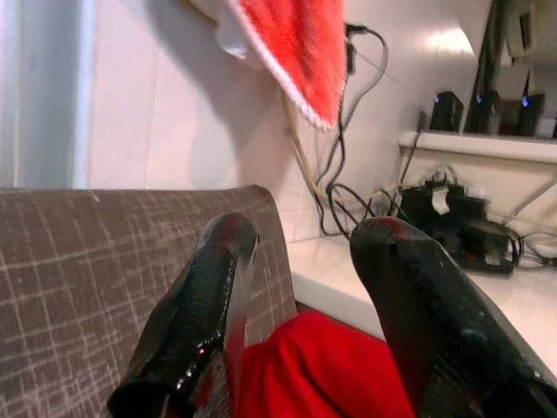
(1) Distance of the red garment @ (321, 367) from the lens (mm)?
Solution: 203 millimeters
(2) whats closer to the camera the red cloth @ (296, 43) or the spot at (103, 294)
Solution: the spot at (103, 294)
